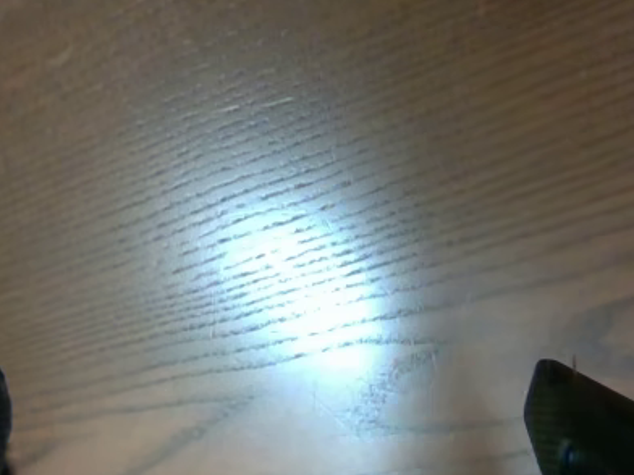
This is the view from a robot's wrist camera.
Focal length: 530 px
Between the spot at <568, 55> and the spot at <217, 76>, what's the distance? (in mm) 115 mm
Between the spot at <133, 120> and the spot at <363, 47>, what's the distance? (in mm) 84 mm
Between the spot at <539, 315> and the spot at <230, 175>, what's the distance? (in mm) 135 mm
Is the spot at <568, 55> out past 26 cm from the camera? no
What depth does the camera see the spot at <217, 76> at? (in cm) 17.6 cm
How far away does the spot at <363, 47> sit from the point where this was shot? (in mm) 173 mm
